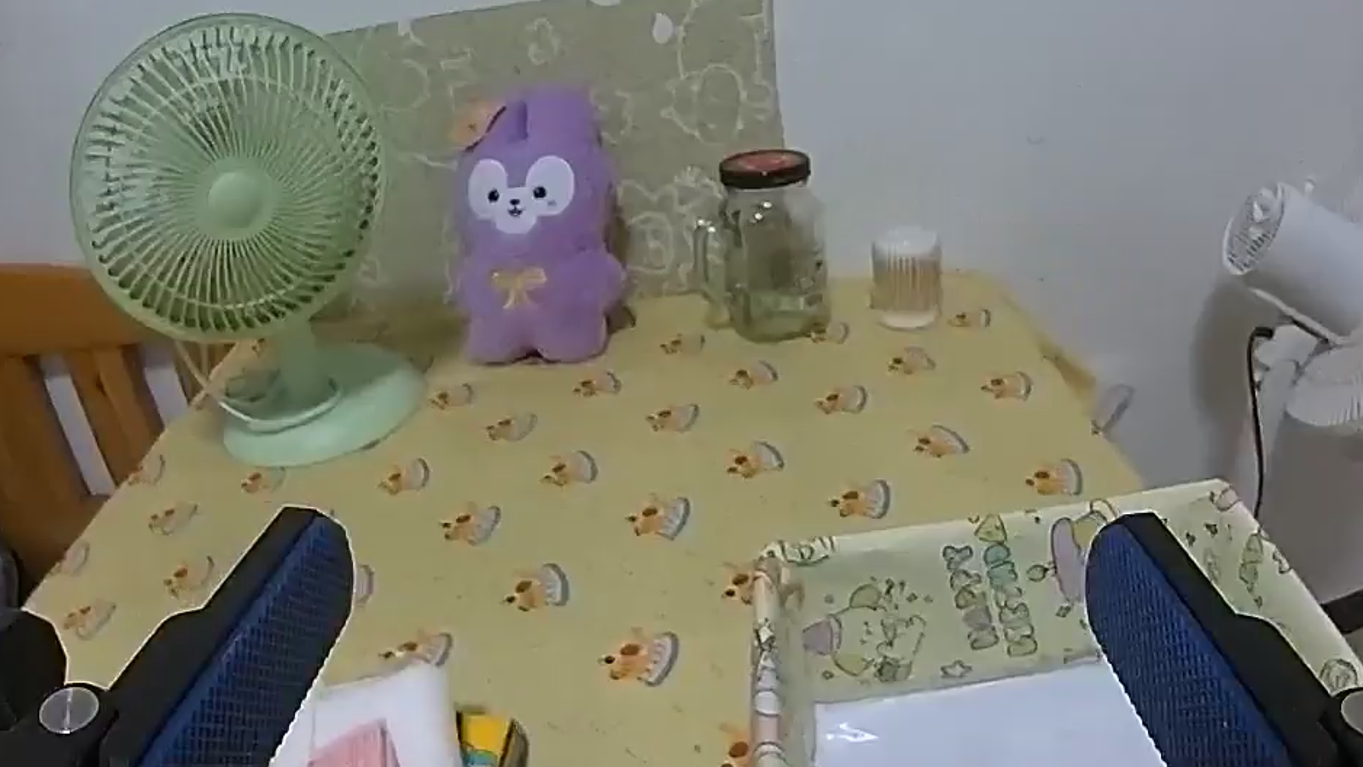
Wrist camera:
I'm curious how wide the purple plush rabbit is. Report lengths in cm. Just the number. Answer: 12.3
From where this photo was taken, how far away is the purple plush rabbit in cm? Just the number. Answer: 68.8
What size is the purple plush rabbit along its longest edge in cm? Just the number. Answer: 22.1
